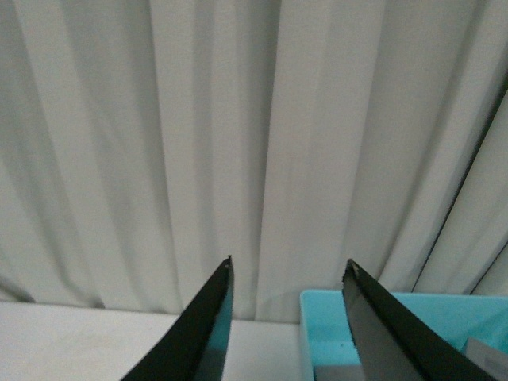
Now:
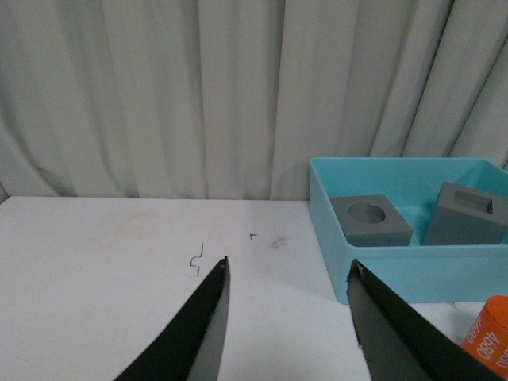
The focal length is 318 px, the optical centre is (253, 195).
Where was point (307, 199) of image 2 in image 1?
[298, 324]
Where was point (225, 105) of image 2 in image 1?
[198, 230]
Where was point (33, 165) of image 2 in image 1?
out of view
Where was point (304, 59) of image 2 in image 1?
[293, 191]
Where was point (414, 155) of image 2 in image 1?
[430, 288]
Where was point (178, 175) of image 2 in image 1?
[147, 291]
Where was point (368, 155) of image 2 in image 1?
hidden
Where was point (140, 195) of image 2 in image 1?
[105, 306]
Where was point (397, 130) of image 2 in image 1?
[409, 264]
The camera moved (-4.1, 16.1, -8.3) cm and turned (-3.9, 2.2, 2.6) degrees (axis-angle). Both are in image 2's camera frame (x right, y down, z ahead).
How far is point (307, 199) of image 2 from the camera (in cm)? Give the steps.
Match in image 1: (298, 324)
Lens distortion: small
Without the rotation = (298, 324) rotated by (3.9, -2.2, -2.6) degrees = (290, 297)
Disparity in y = 297 - 199 = 98 px
Pixels from centre = 297 - 195 = 102 px
Depth = (focal length · move down - pixels from centre · move ahead) / disparity = (318 · 16.1 - 102 · (-8.3)) / 98 = (5119.8 - (-846.6)) / 98 = 5966.4 / 98 = 60.9 cm
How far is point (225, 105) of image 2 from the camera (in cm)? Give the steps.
Match in image 1: (198, 230)
Lens distortion: small
Without the rotation = (198, 230) rotated by (3.9, -2.2, -2.6) degrees = (187, 211)
Disparity in y = 211 - 105 = 106 px
Pixels from centre = 211 - 195 = 16 px
Depth = (focal length · move down - pixels from centre · move ahead) / disparity = (318 · 16.1 - 16 · (-8.3)) / 106 = (5119.8 - (-132.8)) / 106 = 5252.6 / 106 = 49.6 cm
